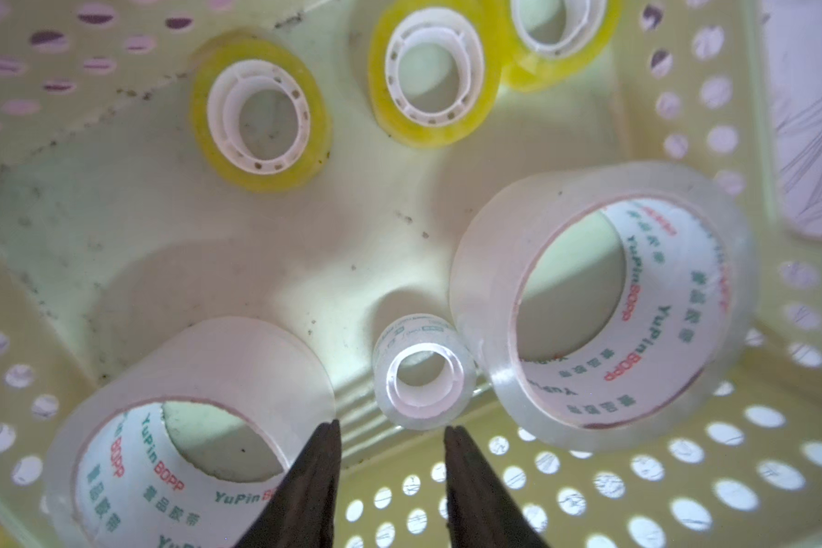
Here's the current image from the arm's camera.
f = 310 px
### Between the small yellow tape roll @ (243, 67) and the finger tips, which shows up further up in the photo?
The small yellow tape roll @ (243, 67)

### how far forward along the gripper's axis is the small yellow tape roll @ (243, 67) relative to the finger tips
6.4 cm

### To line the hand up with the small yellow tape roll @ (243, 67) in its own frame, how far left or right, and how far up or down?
Left 5.2 cm, up 9.7 cm

